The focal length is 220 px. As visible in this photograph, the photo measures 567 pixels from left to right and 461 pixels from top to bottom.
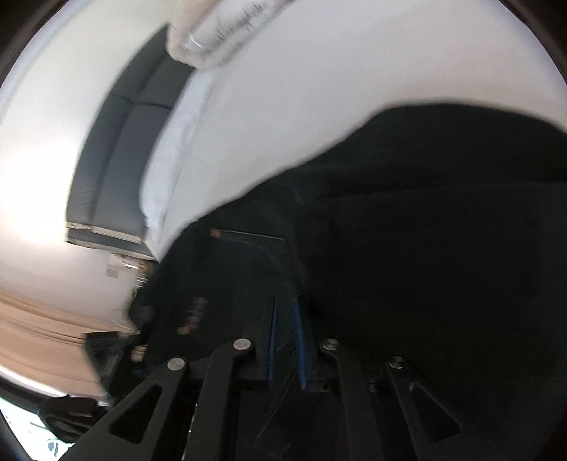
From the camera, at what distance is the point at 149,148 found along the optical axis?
1088 mm

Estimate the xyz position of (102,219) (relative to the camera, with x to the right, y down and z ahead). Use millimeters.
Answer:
(-1166, -172, 1019)

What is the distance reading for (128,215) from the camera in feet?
3.633

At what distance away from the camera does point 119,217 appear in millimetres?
1082

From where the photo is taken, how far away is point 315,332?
0.092 metres

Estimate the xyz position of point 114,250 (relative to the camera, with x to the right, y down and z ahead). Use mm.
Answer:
(-1133, 29, 1124)

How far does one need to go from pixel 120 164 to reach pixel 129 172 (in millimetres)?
96

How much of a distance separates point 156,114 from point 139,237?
82.3 centimetres

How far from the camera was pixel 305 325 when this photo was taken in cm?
9.8

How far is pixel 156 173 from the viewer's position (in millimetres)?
898

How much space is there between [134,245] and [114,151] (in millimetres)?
637

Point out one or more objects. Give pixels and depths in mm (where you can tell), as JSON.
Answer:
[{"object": "dark headboard", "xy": [113, 160], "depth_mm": 982}, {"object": "pants", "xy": [425, 231]}]

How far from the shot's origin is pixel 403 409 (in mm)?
45

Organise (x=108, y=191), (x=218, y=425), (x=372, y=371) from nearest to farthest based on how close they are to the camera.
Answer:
(x=218, y=425)
(x=372, y=371)
(x=108, y=191)

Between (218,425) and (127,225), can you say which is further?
(127,225)

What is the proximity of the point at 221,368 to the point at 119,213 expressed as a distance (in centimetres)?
145.8

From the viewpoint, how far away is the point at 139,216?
3.746ft

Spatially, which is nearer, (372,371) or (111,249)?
(372,371)
